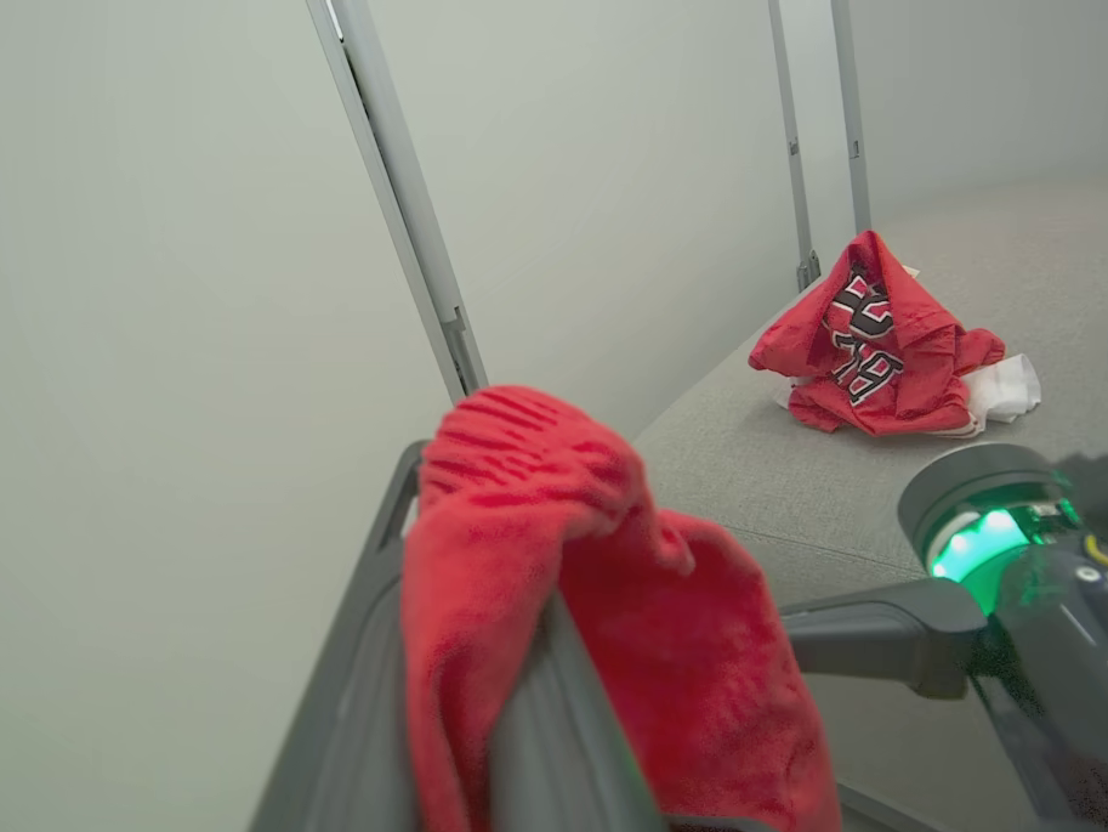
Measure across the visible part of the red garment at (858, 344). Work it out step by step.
Actual size ≈ 14.8 cm
Edge pixels: (804, 298), (957, 429)
Apparent size = √((957 − 804)² + (429 − 298)²) = 201 px
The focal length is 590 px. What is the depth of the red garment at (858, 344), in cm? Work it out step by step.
Distance from the camera = focal length × actual size / apparent size = 590 × 14.8 / 201 = 43.4 cm
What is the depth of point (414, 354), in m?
0.758
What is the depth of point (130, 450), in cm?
55.2
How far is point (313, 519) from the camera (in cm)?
68.2
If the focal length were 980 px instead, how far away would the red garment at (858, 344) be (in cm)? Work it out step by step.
Distance from the camera = focal length × actual size / apparent size = 980 × 14.8 / 201 = 72.2 cm
